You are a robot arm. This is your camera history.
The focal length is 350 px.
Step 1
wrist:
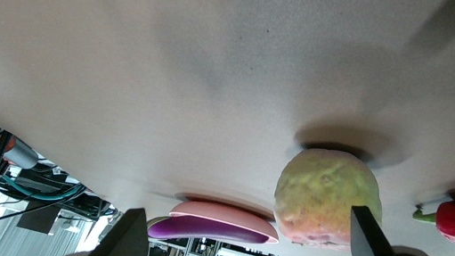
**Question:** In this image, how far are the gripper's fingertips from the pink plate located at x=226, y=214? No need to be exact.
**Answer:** about 41 cm

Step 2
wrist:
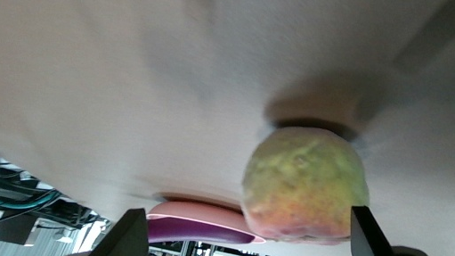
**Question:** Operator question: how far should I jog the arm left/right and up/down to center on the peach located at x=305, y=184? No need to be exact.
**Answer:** 3 cm right / 1 cm up

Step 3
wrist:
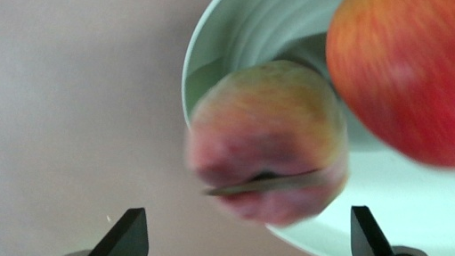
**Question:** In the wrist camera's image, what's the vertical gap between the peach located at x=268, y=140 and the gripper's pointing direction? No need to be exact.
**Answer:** 4 cm up

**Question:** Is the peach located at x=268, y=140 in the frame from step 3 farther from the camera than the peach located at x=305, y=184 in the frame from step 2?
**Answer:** no

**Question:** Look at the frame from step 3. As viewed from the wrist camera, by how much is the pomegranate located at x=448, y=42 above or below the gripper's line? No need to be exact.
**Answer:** 8 cm up

